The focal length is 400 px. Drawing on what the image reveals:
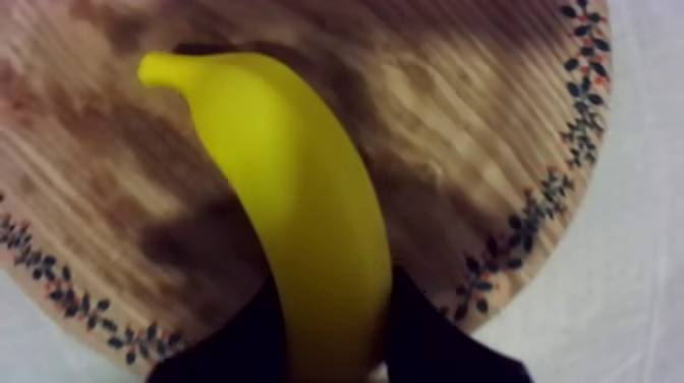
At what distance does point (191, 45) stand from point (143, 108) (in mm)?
30

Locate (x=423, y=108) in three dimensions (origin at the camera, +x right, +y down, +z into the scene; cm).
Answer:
(2.6, -3.1, 14.0)

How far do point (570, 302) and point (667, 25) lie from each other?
15.3 centimetres

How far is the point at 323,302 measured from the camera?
9.6cm

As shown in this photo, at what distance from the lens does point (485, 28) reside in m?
0.13

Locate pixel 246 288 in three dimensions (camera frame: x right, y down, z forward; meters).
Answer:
(-0.043, 0.038, 0.152)

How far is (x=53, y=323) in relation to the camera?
14.9 cm

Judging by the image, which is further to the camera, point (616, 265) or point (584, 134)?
point (616, 265)

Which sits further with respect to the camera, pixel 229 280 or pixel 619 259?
pixel 619 259

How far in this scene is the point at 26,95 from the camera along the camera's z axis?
4.81 inches

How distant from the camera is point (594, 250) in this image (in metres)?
0.17

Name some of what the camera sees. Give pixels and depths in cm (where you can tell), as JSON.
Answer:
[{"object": "board", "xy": [102, 153], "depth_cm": 13.4}, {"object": "banana", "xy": [305, 204]}]

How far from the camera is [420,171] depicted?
0.480 ft

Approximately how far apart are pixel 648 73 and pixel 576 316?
13.0cm

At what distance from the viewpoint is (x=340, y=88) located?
0.451 feet

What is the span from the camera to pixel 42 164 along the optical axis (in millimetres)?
130

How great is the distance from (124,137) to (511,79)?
150mm
